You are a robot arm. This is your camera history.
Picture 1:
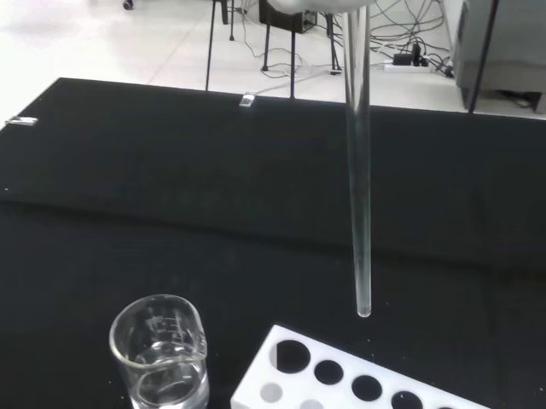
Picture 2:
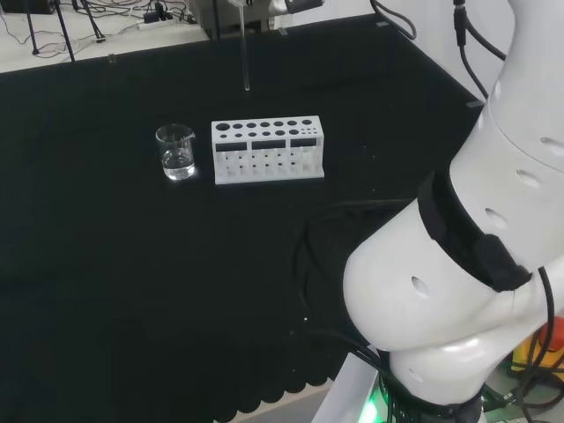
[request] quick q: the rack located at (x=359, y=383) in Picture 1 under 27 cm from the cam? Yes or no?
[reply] No.
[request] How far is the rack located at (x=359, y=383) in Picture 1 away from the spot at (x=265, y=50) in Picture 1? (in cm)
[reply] 232.9
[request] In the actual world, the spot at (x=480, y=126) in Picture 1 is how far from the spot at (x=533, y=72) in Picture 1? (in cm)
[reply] 146.9
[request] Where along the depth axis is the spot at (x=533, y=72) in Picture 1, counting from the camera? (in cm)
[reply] 202.4
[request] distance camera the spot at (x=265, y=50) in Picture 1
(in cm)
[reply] 252.3
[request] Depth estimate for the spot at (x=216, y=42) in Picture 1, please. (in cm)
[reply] 266.2
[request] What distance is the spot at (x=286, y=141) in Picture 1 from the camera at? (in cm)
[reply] 76.1
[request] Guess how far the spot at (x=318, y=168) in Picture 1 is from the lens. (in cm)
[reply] 70.9
